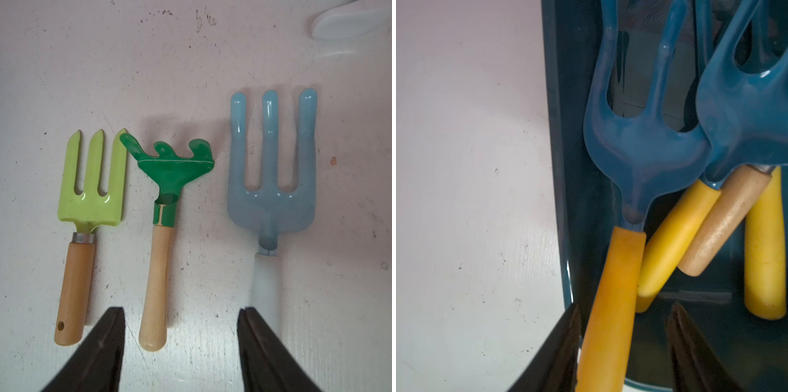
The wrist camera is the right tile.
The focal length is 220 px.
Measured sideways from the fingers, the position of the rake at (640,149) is 9 millimetres to the right.
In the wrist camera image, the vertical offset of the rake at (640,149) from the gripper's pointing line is 55 millimetres up.
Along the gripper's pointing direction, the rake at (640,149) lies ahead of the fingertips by 51 millimetres.
